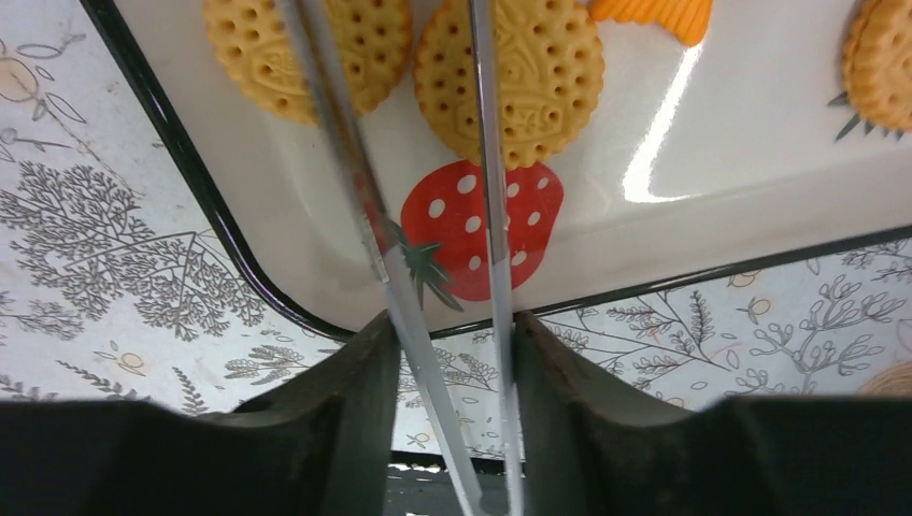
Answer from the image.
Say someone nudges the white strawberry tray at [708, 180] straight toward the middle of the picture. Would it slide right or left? left
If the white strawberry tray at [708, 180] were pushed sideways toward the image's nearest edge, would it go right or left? right
